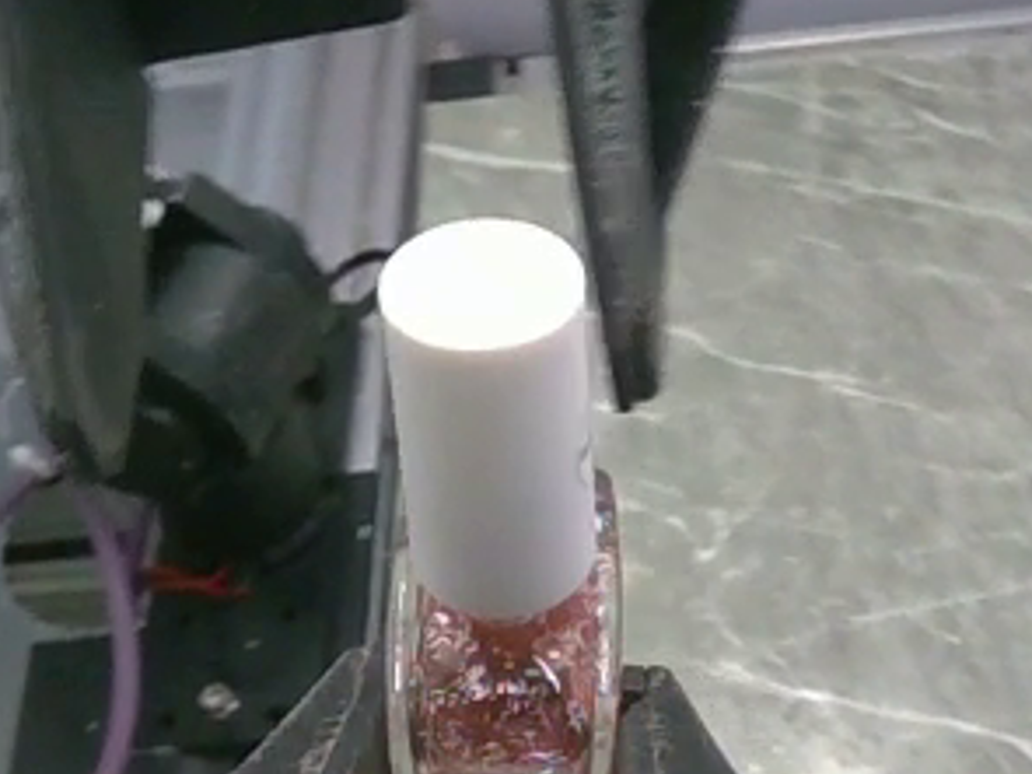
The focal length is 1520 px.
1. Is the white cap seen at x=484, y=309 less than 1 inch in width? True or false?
true
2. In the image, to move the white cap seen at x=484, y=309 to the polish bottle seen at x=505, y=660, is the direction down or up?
down
